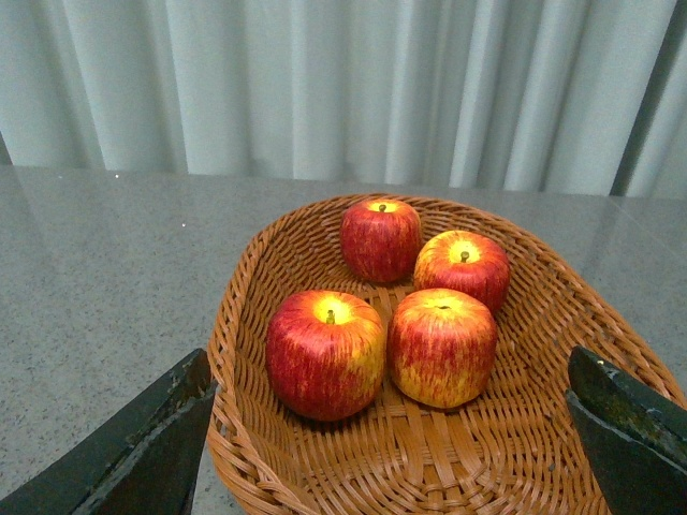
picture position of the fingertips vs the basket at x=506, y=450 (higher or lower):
higher
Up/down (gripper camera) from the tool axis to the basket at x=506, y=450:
down
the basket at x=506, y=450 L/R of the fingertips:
right
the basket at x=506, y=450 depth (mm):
238
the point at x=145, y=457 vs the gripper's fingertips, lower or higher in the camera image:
lower
